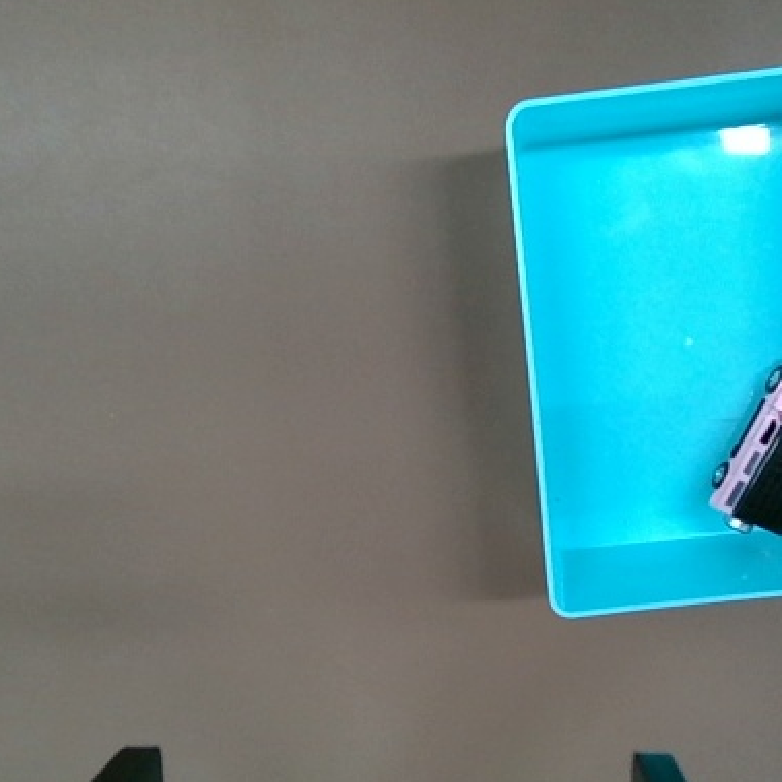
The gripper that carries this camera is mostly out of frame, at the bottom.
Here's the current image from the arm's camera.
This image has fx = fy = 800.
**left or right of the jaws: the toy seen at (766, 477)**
right

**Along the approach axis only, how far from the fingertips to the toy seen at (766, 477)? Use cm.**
33.8

